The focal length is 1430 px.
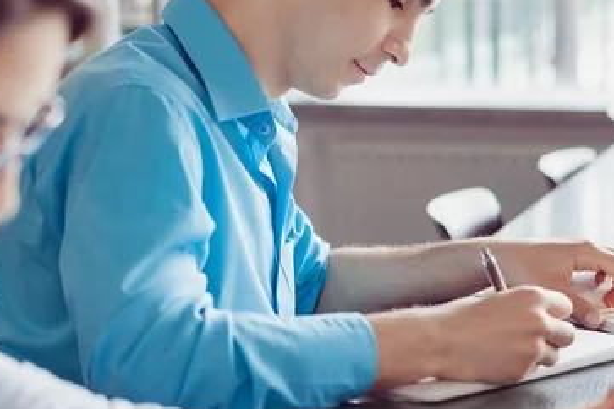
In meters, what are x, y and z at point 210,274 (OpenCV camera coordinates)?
(-0.09, 0.07, 1.41)

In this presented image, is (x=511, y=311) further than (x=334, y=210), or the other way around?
(x=334, y=210)

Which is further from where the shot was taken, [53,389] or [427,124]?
[427,124]

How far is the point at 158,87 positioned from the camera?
1.38 metres

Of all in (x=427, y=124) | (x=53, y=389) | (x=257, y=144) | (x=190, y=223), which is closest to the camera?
(x=53, y=389)

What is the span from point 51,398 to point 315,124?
9.39 ft

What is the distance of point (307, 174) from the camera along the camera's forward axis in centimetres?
385

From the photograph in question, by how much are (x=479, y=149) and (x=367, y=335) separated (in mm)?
2482

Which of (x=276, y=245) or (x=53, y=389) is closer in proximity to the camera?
(x=53, y=389)

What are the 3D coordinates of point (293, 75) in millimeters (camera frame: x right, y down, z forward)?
(-15, -144, 1581)

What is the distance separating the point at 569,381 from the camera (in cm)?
133

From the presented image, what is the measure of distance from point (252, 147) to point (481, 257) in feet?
1.09

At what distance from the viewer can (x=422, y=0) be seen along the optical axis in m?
1.58

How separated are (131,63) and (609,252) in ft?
1.95

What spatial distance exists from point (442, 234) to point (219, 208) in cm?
86

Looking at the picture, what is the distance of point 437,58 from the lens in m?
4.15

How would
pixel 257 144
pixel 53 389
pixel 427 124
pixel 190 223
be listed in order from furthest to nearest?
1. pixel 427 124
2. pixel 257 144
3. pixel 190 223
4. pixel 53 389

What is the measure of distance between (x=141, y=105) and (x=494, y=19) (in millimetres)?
2788

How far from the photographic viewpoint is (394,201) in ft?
12.5

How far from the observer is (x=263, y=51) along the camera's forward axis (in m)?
1.56

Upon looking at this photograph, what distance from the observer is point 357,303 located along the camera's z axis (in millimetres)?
1756

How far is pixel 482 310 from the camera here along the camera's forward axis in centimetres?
129

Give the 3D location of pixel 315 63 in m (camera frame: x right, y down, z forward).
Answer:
(0.01, -0.16, 1.57)
